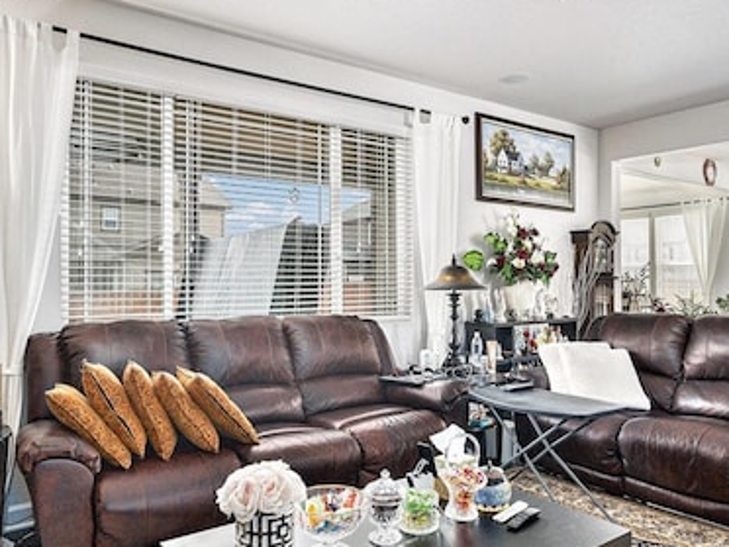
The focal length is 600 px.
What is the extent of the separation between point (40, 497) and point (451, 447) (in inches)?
61.2

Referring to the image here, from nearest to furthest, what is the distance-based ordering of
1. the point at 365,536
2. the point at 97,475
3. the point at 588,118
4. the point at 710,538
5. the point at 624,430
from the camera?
1. the point at 365,536
2. the point at 97,475
3. the point at 710,538
4. the point at 624,430
5. the point at 588,118

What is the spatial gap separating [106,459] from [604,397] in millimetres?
2869

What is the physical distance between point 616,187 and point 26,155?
15.9 ft

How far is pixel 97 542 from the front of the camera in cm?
239

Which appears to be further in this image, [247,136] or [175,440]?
[247,136]

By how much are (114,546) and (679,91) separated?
4.70 metres

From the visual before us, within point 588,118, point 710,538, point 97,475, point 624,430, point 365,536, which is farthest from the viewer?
point 588,118

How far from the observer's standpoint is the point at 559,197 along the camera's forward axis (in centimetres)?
537

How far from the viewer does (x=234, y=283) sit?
3.69m

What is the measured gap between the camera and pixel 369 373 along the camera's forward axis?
3784mm

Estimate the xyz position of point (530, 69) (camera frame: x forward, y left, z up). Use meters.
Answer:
(4.13, -1.15, 1.41)

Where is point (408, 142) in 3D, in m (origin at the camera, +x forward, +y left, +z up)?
(4.45, -0.33, 0.98)

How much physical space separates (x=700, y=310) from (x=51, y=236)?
217 inches

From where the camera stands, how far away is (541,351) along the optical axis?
389cm

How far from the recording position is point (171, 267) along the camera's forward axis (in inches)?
136

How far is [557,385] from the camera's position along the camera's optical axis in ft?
12.6

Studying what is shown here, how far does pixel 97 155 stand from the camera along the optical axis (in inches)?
127

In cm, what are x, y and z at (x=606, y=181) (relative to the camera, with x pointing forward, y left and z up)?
(567, -230, 88)

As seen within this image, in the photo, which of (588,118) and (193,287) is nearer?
(193,287)

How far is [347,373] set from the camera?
3.72 metres

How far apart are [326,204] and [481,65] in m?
1.42

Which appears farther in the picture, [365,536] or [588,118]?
[588,118]
